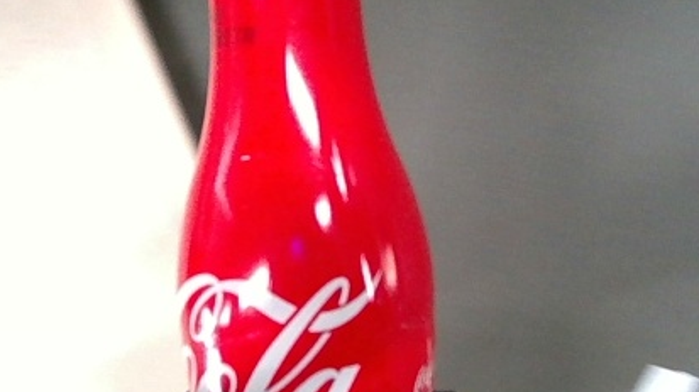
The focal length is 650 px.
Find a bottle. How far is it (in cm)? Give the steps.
Position in the image: (307, 274)
Edge pixels: (184, 226), (420, 219)
Span in the image = √((420 − 184)² + (226 − 219)²) = 236 px
Physical span ≈ 4.6 cm
Distance from the camera = focal length × physical span / span in the image = 650 × 4.6 / 236 = 12.7 cm
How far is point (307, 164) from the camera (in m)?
0.12
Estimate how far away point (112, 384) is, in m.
0.27
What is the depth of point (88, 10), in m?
0.23
